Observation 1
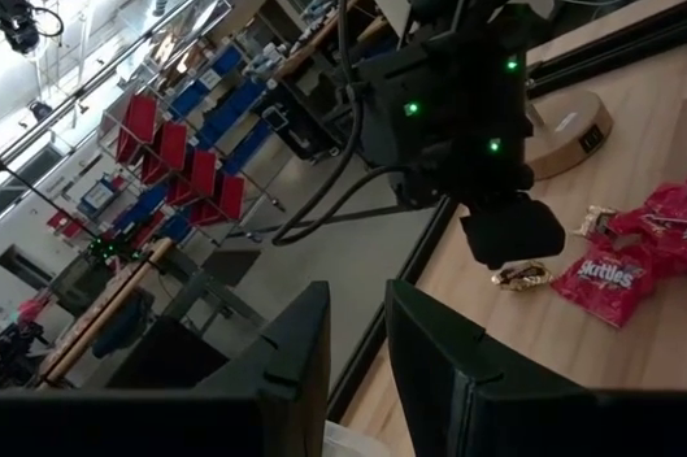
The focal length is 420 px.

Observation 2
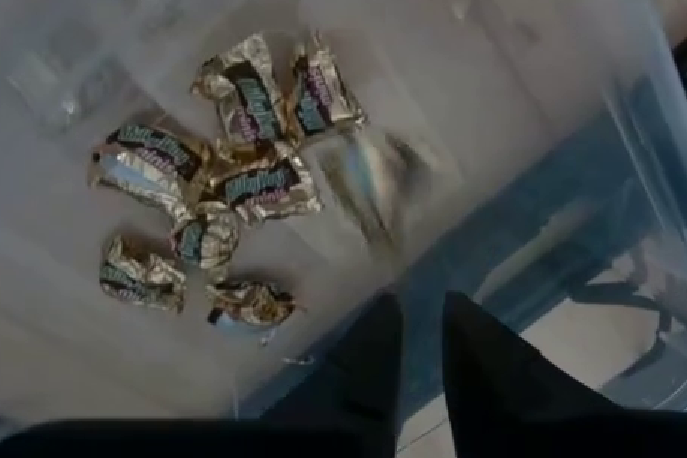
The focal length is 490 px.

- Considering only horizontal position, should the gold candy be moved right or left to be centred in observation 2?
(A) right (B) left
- A
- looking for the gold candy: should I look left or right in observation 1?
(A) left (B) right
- B
